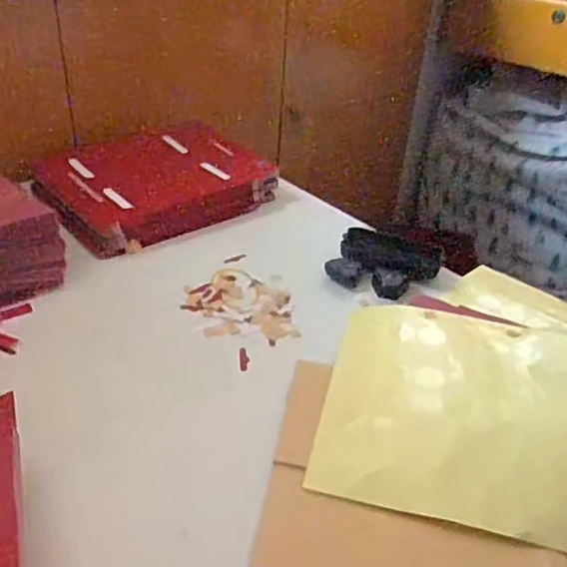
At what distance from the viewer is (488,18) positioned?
125.2cm

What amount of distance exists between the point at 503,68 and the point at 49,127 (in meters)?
0.98

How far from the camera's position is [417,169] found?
4.912 feet

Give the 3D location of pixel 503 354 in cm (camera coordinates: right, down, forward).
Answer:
(19.7, 6.4, 52.2)

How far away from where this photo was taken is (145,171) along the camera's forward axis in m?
0.73

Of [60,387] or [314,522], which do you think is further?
[60,387]

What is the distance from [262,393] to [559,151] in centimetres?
107.5

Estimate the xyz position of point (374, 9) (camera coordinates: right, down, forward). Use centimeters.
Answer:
(21.2, -63.5, 135.0)

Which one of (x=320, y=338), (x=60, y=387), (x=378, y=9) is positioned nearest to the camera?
(x=60, y=387)

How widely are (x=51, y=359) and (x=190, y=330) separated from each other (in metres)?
0.12

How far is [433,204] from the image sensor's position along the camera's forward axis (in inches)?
59.27

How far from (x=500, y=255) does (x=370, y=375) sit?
1052 mm

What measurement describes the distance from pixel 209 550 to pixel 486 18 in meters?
1.25

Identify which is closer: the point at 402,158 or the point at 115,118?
the point at 115,118

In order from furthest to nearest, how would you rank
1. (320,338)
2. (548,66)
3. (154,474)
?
(548,66) → (320,338) → (154,474)

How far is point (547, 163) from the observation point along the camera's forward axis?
4.254ft

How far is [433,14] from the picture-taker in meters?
1.30

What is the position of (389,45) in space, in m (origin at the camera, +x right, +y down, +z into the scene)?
(0.254, -0.568, 1.389)

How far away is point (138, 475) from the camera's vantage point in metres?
0.41

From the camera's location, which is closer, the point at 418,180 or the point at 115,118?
the point at 115,118

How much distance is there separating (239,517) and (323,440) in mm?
89

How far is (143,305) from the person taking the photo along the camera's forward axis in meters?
0.57

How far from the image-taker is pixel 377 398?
19.43 inches
